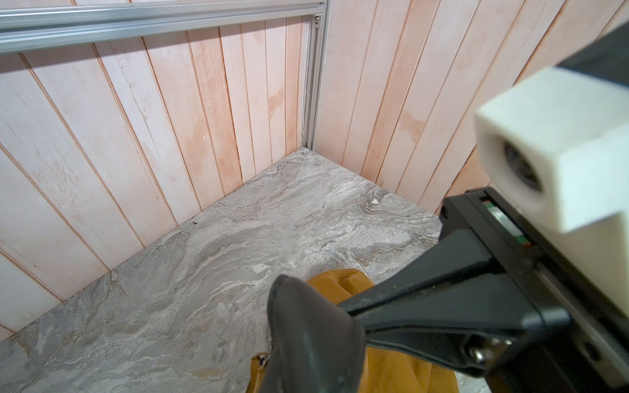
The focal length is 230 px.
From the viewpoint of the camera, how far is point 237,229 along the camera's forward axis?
52.4 cm

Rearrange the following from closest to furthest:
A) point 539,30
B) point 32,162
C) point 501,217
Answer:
point 501,217 → point 32,162 → point 539,30

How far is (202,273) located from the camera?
1.461ft

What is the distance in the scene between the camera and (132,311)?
383mm

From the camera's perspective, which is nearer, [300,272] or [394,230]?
[300,272]

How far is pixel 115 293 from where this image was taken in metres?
0.400

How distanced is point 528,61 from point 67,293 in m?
0.907

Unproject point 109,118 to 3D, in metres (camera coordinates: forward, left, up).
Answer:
(0.338, 0.310, 0.111)

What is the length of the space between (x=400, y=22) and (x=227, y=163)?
482 mm

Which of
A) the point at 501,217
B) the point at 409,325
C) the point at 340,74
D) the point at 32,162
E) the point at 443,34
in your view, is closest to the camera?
the point at 409,325

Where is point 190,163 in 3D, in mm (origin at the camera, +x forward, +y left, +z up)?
(479, 263, 64)

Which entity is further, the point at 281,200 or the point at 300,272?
the point at 281,200

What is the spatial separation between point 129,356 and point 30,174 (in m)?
0.280

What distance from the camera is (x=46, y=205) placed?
0.312 meters

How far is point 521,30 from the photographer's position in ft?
1.441

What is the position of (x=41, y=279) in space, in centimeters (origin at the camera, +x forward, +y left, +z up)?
(33.7, 43.1, -12.2)

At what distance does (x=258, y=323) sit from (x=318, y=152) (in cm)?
55.1

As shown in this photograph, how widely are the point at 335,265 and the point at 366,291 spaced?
0.404m

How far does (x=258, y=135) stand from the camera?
60.8 centimetres

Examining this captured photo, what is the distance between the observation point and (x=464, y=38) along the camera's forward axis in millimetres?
483

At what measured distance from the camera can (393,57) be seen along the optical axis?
22.12 inches

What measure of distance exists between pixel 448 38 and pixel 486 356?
0.572m

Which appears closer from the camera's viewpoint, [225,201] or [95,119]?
[95,119]
